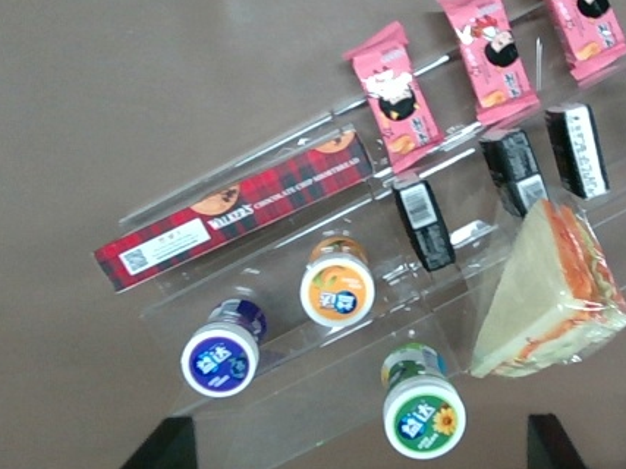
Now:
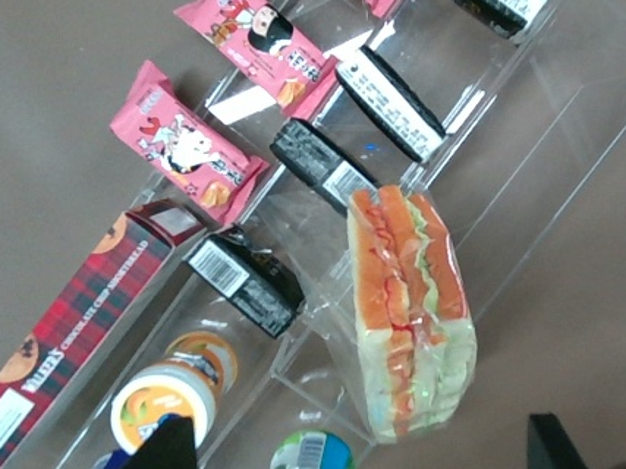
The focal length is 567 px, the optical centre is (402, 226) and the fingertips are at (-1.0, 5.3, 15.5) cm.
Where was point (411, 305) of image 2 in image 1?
[593, 294]
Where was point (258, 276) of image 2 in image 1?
[440, 223]
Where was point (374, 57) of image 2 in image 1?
[590, 117]
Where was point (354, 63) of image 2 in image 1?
[577, 114]
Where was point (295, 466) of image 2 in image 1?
[424, 364]
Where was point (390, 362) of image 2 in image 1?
[563, 323]
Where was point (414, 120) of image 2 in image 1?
[595, 170]
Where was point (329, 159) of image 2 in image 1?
[530, 168]
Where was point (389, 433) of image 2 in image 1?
[488, 368]
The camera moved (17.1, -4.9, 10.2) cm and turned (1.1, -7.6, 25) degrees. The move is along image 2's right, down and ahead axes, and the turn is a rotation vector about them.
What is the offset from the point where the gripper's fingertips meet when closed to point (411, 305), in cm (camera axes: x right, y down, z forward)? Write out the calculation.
Match in image 1: (593, 294)
Lens distortion: small
Corrected for the turn = (593, 294) rotated by (-1.1, 7.6, -25) degrees = (693, 200)
Disparity in x = 693 - 411 = 282 px
Pixels from centre = 693 - 402 = 291 px
Depth = (focal length * move right - pixels from centre * move ahead) / disparity = (567 * 17.1 - 291 * 10.2) / 282 = (9695.7 - 2968.2) / 282 = 6727.5 / 282 = 23.9 cm
Right of the camera = (x - centre x) * depth / focal length = (411 - 402) * 23.9 / 567 = 0.4 cm
Down from the camera = (y - centre y) * depth / focal length = (305 - 226) * 23.9 / 567 = 3.3 cm
From the fingertips = (right, down, depth) - fingertips = (0.4, 3.3, 23.9) - (-1.0, 5.3, 15.5) = (1.4, -2.0, 8.4) cm
Between the fingers? no
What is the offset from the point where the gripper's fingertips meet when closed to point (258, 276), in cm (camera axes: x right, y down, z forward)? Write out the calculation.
Match in image 1: (440, 223)
Lens distortion: small
Corrected for the turn = (440, 223) rotated by (-1.1, 7.6, -25) degrees = (512, 201)
Disparity in x = 512 - 258 = 254 px
Pixels from centre = 512 - 402 = 110 px
Depth = (focal length * move right - pixels from centre * move ahead) / disparity = (567 * 17.1 - 110 * 10.2) / 254 = (9695.7 - 1122) / 254 = 8573.7 / 254 = 33.8 cm
Right of the camera = (x - centre x) * depth / focal length = (258 - 402) * 33.8 / 567 = -8.6 cm
Down from the camera = (y - centre y) * depth / focal length = (276 - 226) * 33.8 / 567 = 3.0 cm
From the fingertips = (right, down, depth) - fingertips = (-8.6, 3.0, 33.8) - (-1.0, 5.3, 15.5) = (-7.6, -2.3, 18.3) cm
Between the fingers? no
